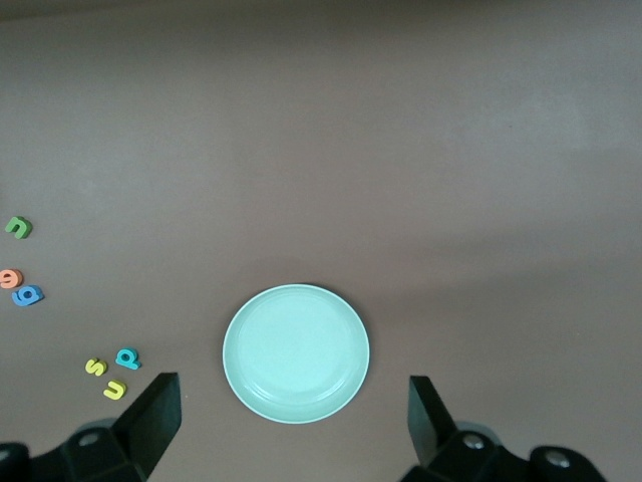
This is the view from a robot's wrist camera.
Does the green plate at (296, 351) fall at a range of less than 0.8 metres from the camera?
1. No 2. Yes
2
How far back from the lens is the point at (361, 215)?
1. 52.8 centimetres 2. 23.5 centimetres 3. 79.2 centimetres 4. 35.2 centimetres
1
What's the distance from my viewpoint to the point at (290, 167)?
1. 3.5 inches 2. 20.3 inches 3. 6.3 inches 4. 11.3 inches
2
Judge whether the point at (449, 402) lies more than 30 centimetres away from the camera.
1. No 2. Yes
2
